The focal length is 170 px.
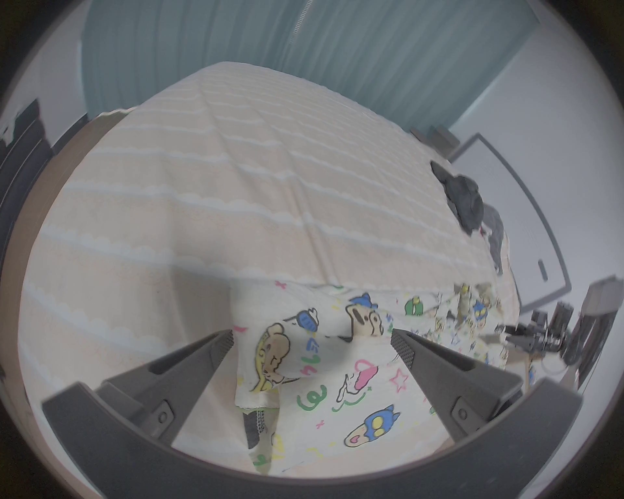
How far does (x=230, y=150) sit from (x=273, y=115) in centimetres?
19.4

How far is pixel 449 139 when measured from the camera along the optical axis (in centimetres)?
118.4

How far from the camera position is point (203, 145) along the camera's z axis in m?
0.204

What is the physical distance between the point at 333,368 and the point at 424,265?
0.257 metres

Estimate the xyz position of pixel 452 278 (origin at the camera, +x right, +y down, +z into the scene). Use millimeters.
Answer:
(316, 65, 308)

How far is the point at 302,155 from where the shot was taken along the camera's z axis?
0.922ft

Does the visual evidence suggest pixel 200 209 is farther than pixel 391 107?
No

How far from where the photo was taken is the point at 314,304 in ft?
0.376

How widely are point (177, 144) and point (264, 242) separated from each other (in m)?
0.218

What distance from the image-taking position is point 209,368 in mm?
66

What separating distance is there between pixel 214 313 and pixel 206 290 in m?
0.021

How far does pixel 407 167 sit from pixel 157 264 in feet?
2.290

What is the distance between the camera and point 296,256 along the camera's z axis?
175mm

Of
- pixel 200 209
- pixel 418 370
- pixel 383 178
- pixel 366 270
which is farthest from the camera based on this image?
pixel 383 178

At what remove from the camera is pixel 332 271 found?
7.18 inches

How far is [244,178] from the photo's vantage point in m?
0.202

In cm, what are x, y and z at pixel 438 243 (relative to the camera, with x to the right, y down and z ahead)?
(30.5, -1.4, 34.6)

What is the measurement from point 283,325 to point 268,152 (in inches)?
10.20

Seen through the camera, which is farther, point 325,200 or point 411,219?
point 411,219

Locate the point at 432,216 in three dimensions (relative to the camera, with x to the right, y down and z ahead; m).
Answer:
(0.338, -0.092, 0.406)

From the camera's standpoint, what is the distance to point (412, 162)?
58.4cm

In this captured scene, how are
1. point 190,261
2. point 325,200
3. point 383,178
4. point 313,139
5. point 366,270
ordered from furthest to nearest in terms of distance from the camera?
1. point 383,178
2. point 313,139
3. point 325,200
4. point 366,270
5. point 190,261

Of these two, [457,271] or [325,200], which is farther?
[457,271]
